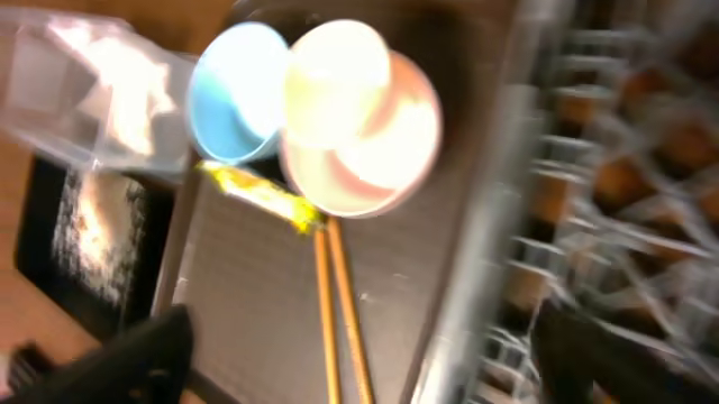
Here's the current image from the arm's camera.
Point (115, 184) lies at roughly 0.47 meters from the camera.
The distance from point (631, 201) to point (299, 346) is 0.27 meters.
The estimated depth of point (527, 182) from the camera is 0.22 meters.
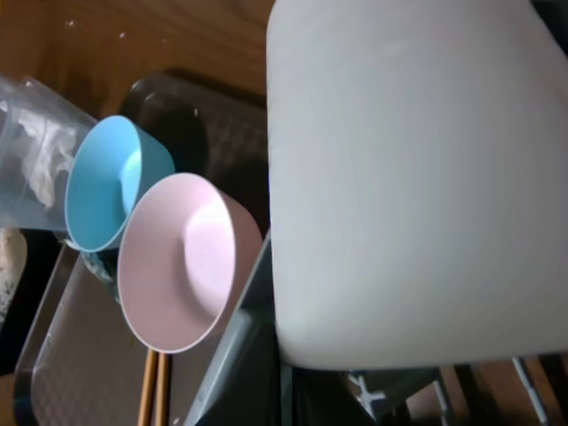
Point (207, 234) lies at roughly 0.31 meters from the camera.
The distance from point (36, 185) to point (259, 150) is 0.28 meters.
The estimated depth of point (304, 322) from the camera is 0.07 meters.
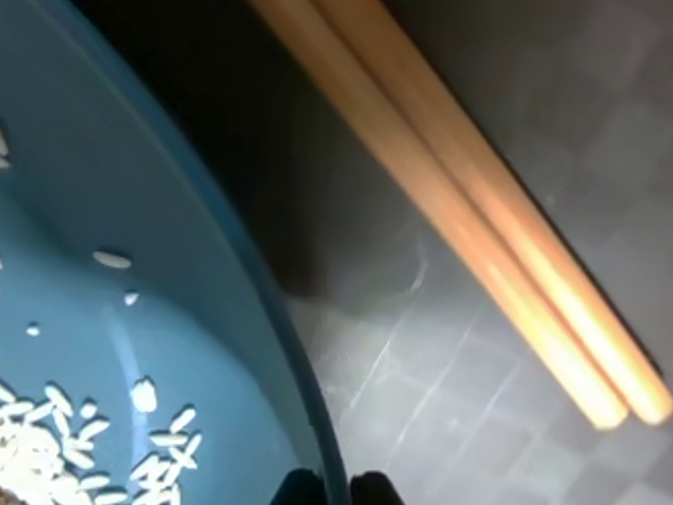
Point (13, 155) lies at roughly 0.10 meters from the camera.
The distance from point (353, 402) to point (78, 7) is 0.08 meters.
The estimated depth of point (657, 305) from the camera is 0.12 meters.
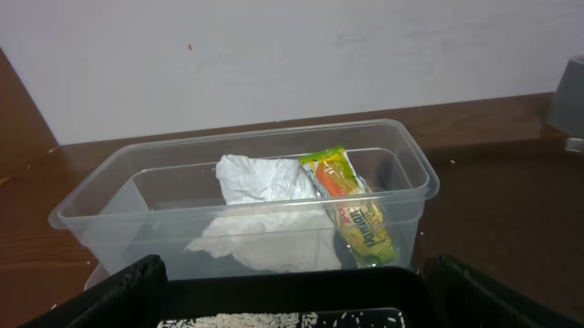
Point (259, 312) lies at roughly 0.26 meters from the camera.
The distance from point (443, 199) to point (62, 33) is 0.70 meters.
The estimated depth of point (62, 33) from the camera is 0.54 meters.
